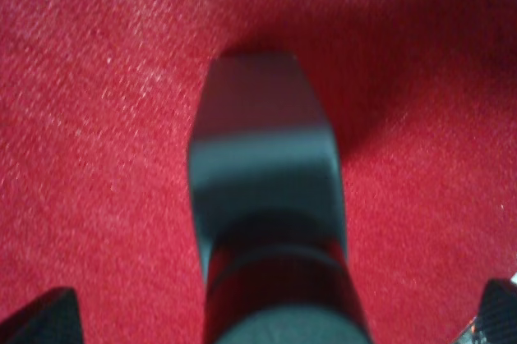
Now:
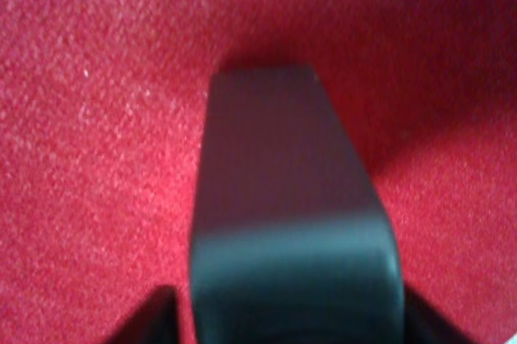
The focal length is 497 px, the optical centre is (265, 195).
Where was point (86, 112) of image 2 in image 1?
[108, 94]
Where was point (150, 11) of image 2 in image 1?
[163, 9]
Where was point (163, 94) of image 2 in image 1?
[171, 79]
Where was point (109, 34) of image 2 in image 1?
[129, 28]
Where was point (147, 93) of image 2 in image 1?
[158, 78]
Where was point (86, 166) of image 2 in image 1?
[106, 141]
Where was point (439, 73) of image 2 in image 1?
[401, 61]
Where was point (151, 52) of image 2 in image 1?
[162, 43]
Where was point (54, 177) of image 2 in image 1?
[79, 151]
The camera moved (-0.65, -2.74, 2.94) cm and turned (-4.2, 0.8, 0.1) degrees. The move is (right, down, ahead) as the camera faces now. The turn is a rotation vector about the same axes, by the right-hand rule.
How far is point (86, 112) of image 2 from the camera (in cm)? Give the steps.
Same point in image 1: (108, 94)
Lens distortion: small
With the camera's turn undone = (108, 94) rotated by (4.2, -0.8, -0.1) degrees = (97, 55)
Parallax in y = 55 - 112 = -57 px
Pixels from centre = 55 - 195 = -140 px
Depth = (focal length * move down - pixels from centre * move ahead) / parallax = (497 * (-2.74) - (-140) * 2.94) / (-57) = (-1361.78 - (-411.6)) / (-57) = -950.18 / (-57) = 16.7 cm
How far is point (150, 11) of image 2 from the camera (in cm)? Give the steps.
Same point in image 1: (163, 9)
Lens distortion: small
With the camera's turn undone = (163, 9) rotated by (4.2, -0.8, -0.1) degrees = (152, -34)
Parallax in y = -34 - 11 = -45 px
Pixels from centre = -34 - 195 = -229 px
Depth = (focal length * move down - pixels from centre * move ahead) / parallax = (497 * (-2.74) - (-229) * 2.94) / (-45) = (-1361.78 - (-673.26)) / (-45) = -688.52 / (-45) = 15.3 cm
